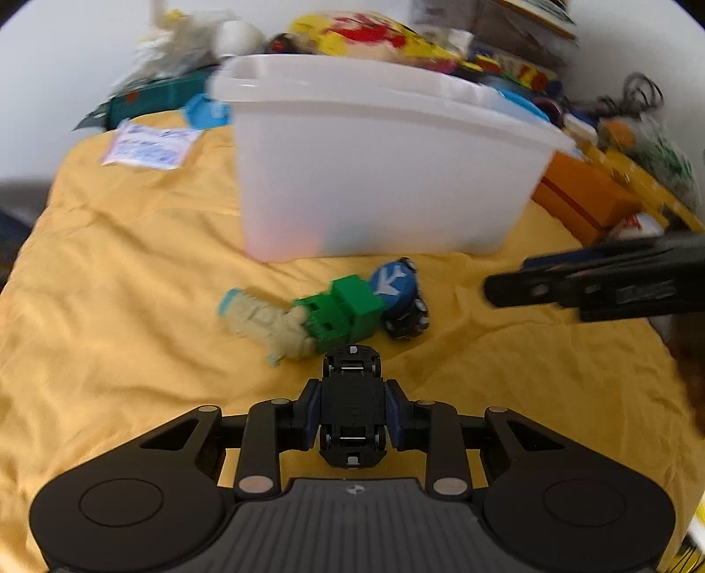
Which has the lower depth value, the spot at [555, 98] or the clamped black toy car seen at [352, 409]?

That would be the clamped black toy car seen at [352, 409].

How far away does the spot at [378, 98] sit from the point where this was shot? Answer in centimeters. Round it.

Roughly 15 cm.

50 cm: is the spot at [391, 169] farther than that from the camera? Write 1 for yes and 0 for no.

0

